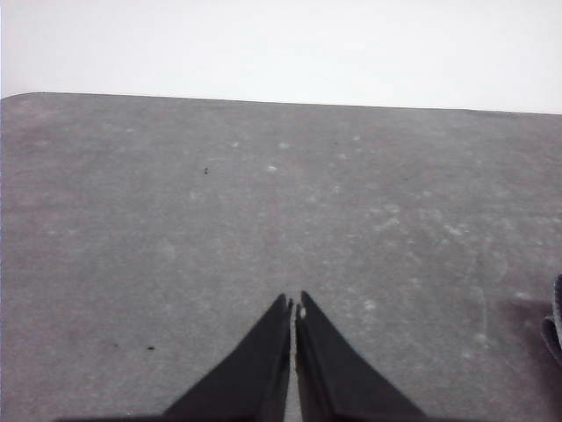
* **the surface at (x=102, y=373) ↔ the surface at (x=439, y=38) distance (meters):** 0.673
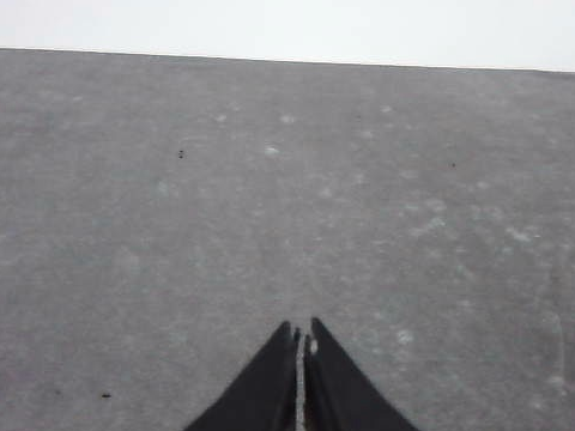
* **the surface at (x=522, y=392) ↔ the surface at (x=447, y=234) distance (meters):** 0.138
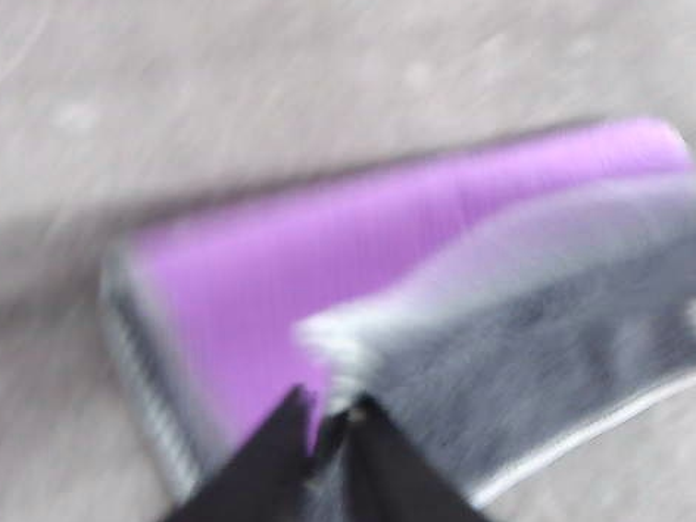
* **the surface at (x=259, y=38) ↔ the surface at (x=75, y=177) distance (meters):** 0.080
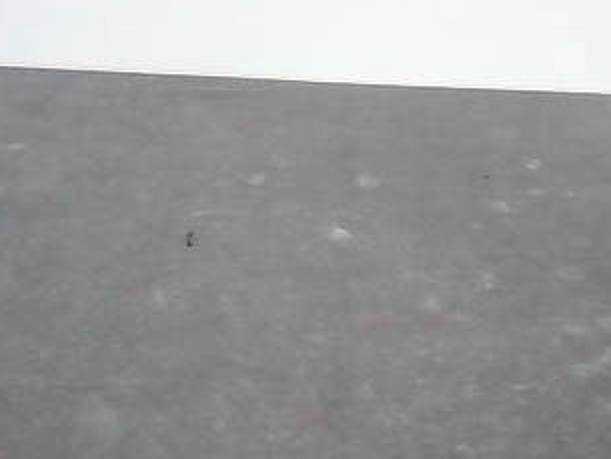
* **the surface at (x=257, y=343) ↔ the surface at (x=579, y=411) distance (meters):** 0.136
